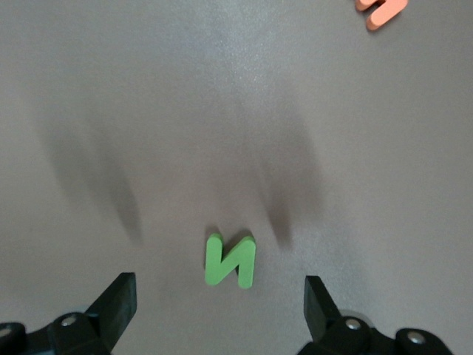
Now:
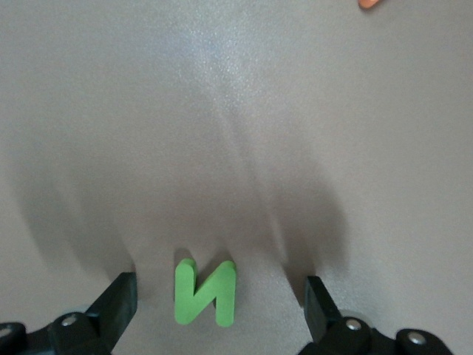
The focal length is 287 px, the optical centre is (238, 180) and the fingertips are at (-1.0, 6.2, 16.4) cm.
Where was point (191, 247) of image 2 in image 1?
[218, 224]
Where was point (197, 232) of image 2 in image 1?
[223, 212]
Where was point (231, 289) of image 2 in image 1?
[251, 258]
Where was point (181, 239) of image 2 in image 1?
[211, 218]
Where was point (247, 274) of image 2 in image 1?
[264, 247]
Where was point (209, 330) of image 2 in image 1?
[232, 291]
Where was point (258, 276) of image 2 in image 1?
[272, 250]
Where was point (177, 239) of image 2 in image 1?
[207, 217]
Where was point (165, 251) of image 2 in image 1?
[197, 226]
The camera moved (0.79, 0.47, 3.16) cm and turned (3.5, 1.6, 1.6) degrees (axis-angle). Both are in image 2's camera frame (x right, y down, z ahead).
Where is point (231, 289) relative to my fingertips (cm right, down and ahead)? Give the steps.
In image 1: (251, 258)
Lens distortion: small
Without the rotation = (251, 258) rotated by (-3.5, -1.6, -1.6) degrees = (246, 277)
Parallax in x = 246 - 231 = 15 px
Pixels from centre = 246 - 238 = 8 px
Depth = (focal length * move right - pixels from centre * move ahead) / parallax = (287 * 0.79 - 8 * 3.16) / 15 = (226.73 - 25.28) / 15 = 201.45 / 15 = 13.4 cm
Right of the camera = (x - centre x) * depth / focal length = (231 - 238) * 13.4 / 287 = -0.3 cm
Down from the camera = (y - centre y) * depth / focal length = (289 - 180) * 13.4 / 287 = 5.1 cm
From the fingertips = (right, down, depth) - fingertips = (-0.3, 5.1, 13.4) - (-1.0, 6.2, 16.4) = (0.7, -1.1, -3.0) cm
Between the fingers? maybe
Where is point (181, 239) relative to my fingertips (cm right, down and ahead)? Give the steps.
In image 1: (211, 218)
Lens distortion: small
Without the rotation = (211, 218) rotated by (-3.5, -1.6, -1.6) degrees = (204, 237)
Parallax in x = 204 - 181 = 23 px
Pixels from centre = 204 - 238 = -34 px
Depth = (focal length * move right - pixels from centre * move ahead) / parallax = (287 * 0.79 - (-34) * 3.16) / 23 = (226.73 - (-107.44)) / 23 = 334.17 / 23 = 14.5 cm
Right of the camera = (x - centre x) * depth / focal length = (181 - 238) * 14.5 / 287 = -2.9 cm
Down from the camera = (y - centre y) * depth / focal length = (239 - 180) * 14.5 / 287 = 3.0 cm
From the fingertips = (right, down, depth) - fingertips = (-2.9, 3.0, 14.5) - (-1.0, 6.2, 16.4) = (-1.9, -3.2, -1.9) cm
Between the fingers? no
